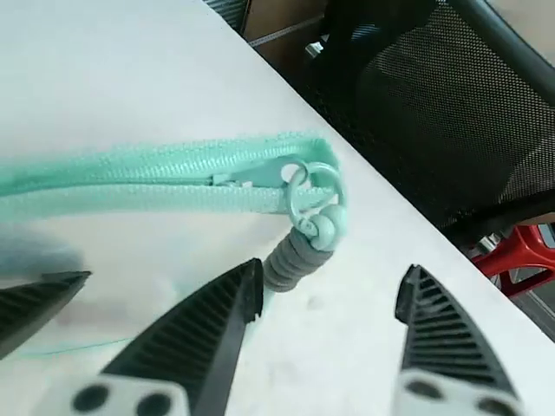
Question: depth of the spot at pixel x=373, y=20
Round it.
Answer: Somewhere near 58 centimetres.

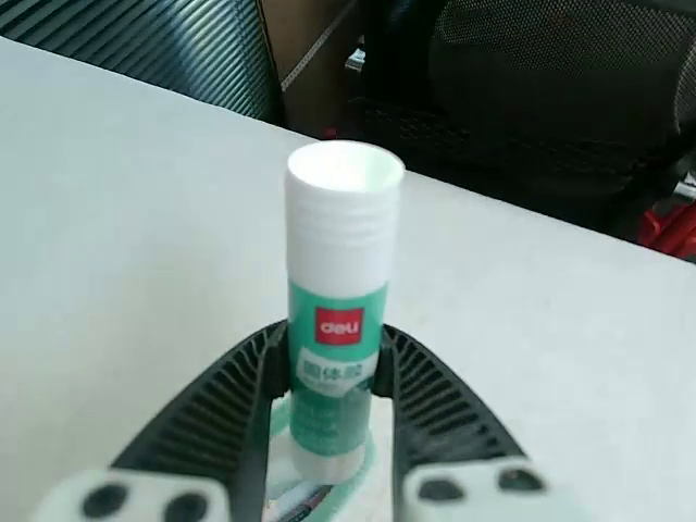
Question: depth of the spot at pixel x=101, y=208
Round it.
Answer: Somewhere near 45 centimetres.

